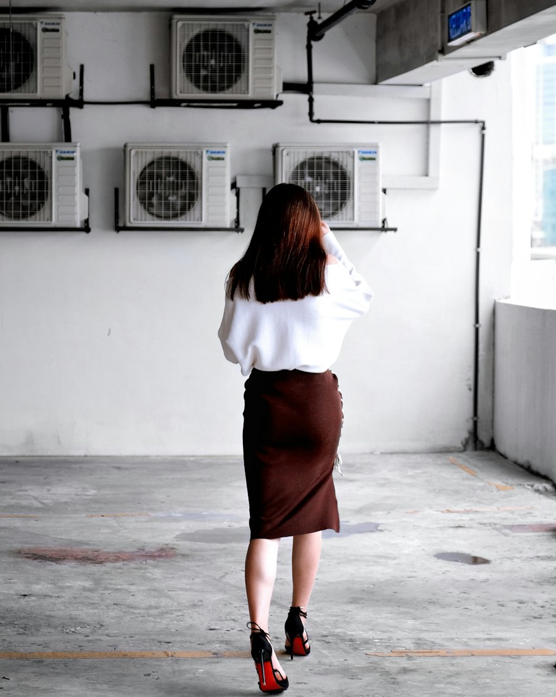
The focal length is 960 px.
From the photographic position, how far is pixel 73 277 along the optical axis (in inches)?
266

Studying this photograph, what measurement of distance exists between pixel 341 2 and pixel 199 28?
961 mm

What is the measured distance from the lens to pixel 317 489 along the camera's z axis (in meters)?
2.97

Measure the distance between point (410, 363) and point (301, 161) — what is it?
166 centimetres

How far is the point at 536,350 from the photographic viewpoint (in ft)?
20.4

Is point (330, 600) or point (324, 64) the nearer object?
point (330, 600)

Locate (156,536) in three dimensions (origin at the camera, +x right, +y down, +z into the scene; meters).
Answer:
(-0.60, 0.93, 4.74)

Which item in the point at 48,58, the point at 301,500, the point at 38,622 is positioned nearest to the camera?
the point at 301,500

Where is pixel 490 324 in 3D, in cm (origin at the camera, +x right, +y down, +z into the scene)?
(155, -18, 701)

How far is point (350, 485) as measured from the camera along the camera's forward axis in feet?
19.6

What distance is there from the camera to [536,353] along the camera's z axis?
244 inches

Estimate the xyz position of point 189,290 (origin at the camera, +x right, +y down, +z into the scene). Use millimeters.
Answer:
(-631, -414, 6806)

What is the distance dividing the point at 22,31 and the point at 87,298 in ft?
6.00

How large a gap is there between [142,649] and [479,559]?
182 centimetres

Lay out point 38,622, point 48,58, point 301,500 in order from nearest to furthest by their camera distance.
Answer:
point 301,500, point 38,622, point 48,58

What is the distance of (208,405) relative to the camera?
688cm

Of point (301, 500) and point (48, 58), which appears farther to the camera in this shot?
point (48, 58)

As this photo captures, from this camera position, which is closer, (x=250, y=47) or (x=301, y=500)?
(x=301, y=500)

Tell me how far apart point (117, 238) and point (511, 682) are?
4.56m

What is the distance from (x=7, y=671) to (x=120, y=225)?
4047 mm

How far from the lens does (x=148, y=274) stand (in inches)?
267

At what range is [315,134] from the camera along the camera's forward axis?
22.2 feet

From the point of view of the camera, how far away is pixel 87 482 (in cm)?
601
